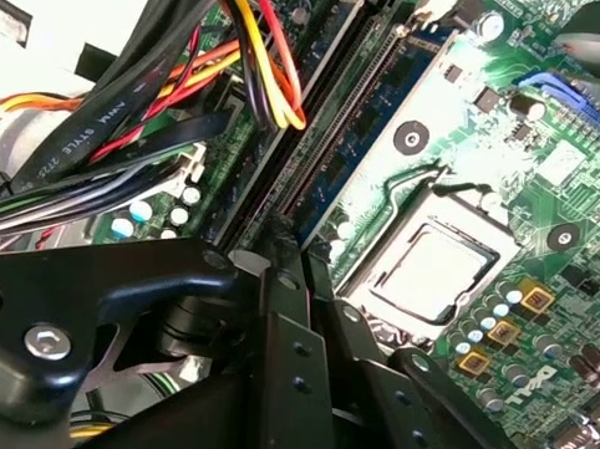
Can I get the width of the square silver processor @ 445,250, in cm?
5.5 cm.
How far away from the viewer does the square silver processor @ 445,250 sit, in cm?
18.3 cm.
